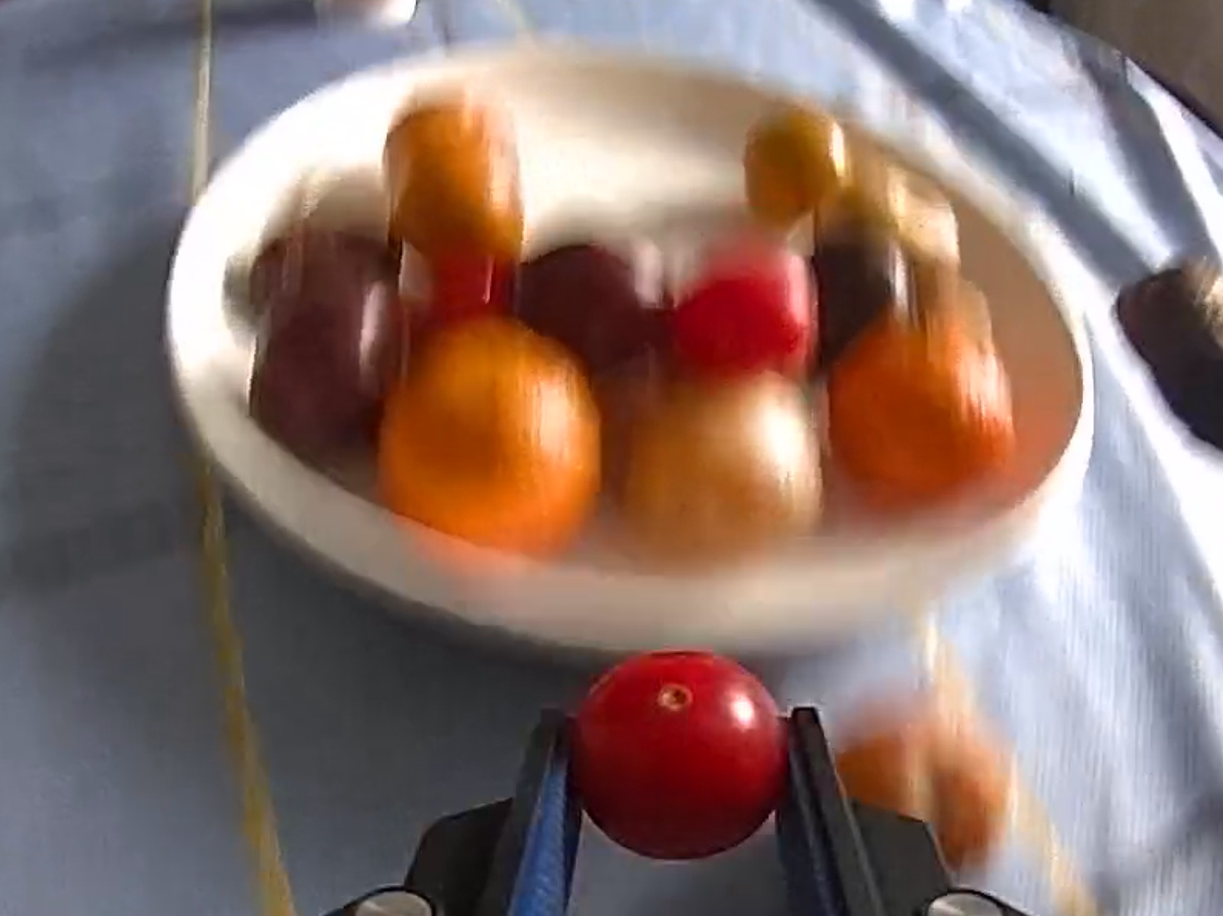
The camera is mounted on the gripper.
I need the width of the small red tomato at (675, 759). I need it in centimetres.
2.7
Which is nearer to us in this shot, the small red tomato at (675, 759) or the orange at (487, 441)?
small red tomato
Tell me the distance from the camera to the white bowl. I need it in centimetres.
32.8
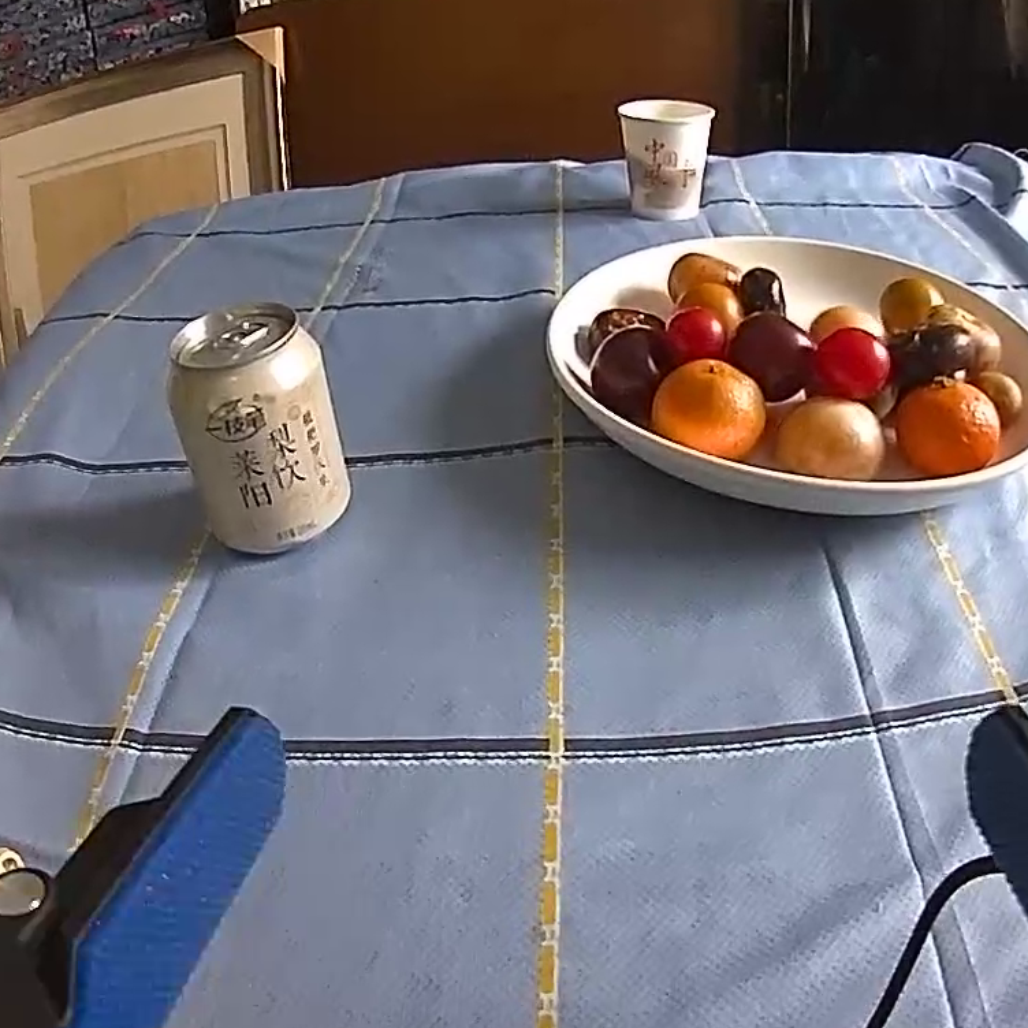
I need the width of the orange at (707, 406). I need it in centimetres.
4.6
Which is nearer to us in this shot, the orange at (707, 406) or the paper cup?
orange
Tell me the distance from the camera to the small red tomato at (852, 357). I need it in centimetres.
34.0
